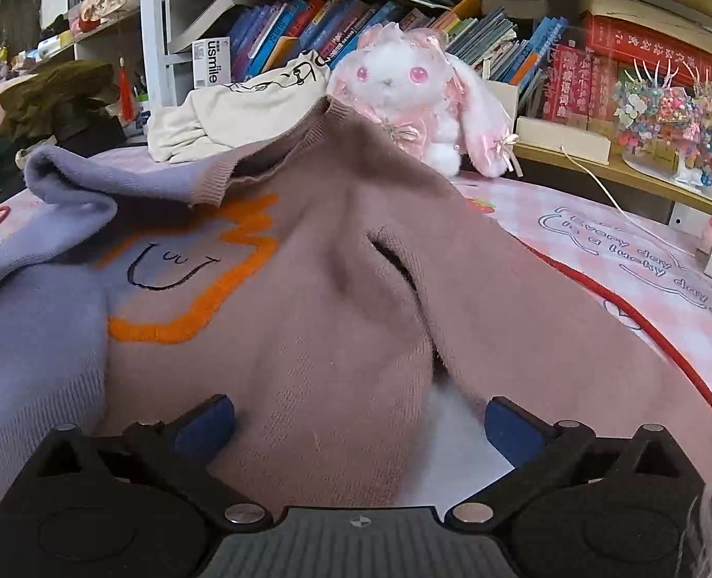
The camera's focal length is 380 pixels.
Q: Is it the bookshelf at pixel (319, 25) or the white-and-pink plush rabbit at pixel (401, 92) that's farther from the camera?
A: bookshelf
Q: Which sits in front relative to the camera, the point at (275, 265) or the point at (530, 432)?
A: point at (530, 432)
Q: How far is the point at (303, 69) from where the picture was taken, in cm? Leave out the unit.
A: 50.6
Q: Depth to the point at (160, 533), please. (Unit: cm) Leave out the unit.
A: 4.6
